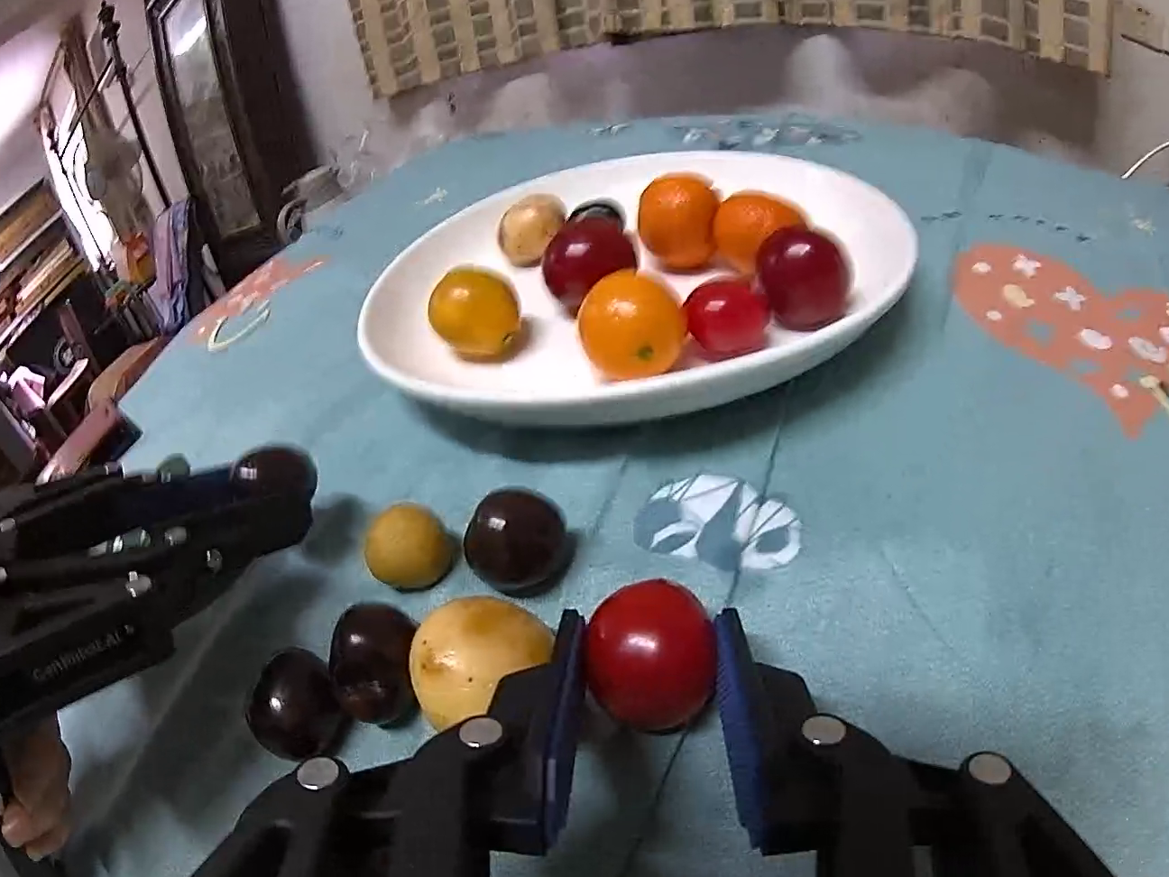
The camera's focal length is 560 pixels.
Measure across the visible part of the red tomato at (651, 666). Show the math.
True span ≈ 3.4 cm
Opposite edges: (651, 579), (651, 733)
Apparent span = 733 − 579 = 154 px
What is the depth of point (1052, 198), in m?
0.28
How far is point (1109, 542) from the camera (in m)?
0.12
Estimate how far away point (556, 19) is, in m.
0.70
